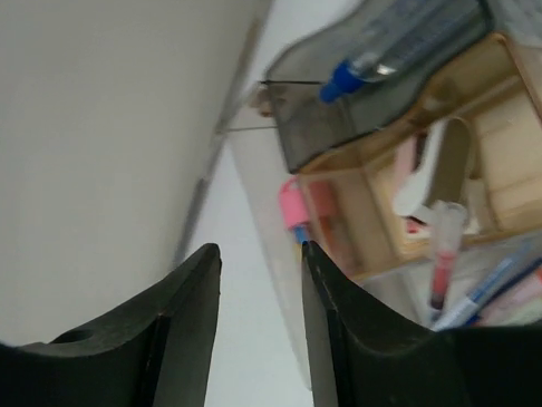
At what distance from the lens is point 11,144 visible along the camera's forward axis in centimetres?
42.9

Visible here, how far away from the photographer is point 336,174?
1.007 feet

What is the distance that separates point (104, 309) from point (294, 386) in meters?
0.418

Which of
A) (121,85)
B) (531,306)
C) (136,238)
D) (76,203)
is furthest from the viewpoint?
(136,238)

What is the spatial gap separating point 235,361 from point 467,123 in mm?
443

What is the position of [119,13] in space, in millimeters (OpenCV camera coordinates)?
(-132, -165, 380)

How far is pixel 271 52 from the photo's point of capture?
41.6cm

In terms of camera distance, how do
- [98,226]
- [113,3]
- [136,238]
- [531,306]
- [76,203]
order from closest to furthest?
[531,306]
[113,3]
[76,203]
[98,226]
[136,238]

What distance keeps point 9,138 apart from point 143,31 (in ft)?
0.546

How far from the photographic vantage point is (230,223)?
532mm

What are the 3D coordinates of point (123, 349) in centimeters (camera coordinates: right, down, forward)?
(-2.1, 2.1, 6.2)

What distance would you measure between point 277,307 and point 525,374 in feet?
1.478

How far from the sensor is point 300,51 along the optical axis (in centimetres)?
28.9

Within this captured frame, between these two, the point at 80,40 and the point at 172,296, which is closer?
the point at 172,296

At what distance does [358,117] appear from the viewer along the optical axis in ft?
1.064

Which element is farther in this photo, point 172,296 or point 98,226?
point 98,226

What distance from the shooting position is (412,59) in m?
0.267

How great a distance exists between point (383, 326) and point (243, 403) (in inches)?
21.97

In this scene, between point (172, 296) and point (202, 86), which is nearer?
point (172, 296)

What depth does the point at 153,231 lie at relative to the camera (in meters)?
0.646

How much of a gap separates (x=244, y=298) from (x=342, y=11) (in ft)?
1.110

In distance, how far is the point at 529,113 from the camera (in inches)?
8.93

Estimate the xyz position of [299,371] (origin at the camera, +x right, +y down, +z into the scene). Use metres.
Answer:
(0.029, 0.170, 0.447)
